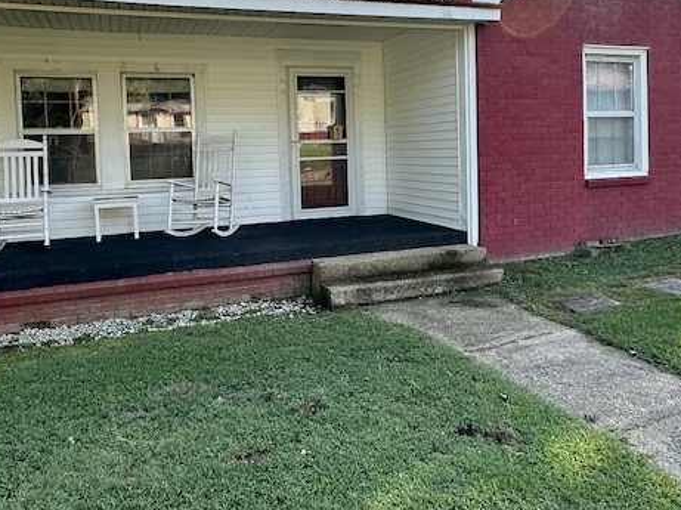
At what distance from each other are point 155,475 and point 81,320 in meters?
2.87

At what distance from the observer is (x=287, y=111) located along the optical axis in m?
8.08

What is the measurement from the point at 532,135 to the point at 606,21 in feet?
5.76

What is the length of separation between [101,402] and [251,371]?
95 centimetres

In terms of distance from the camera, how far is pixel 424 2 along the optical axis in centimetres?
592

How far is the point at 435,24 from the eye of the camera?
6175 mm

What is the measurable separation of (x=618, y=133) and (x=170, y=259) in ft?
18.3

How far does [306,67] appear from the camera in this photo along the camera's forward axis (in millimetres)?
8055

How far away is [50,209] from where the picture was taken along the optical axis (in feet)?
23.8

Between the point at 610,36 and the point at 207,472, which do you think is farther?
the point at 610,36

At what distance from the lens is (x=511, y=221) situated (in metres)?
7.01

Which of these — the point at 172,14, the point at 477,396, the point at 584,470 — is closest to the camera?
the point at 584,470

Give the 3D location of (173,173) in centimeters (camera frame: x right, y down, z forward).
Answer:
(-206, -106, 779)

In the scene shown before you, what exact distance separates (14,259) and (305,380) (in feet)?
11.6

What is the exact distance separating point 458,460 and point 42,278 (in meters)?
3.95

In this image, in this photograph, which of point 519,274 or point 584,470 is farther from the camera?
point 519,274

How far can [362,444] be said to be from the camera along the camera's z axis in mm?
3306

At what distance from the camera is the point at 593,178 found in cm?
743

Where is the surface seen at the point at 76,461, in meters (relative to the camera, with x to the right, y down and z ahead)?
(-1.29, 0.99, 3.27)

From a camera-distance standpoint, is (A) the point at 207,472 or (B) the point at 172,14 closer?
(A) the point at 207,472

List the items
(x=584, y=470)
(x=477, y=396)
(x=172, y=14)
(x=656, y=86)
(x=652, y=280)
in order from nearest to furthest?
(x=584, y=470) < (x=477, y=396) < (x=172, y=14) < (x=652, y=280) < (x=656, y=86)

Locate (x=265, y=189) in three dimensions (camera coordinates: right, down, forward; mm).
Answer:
(-971, -904, 8176)

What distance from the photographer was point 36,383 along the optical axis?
14.2ft
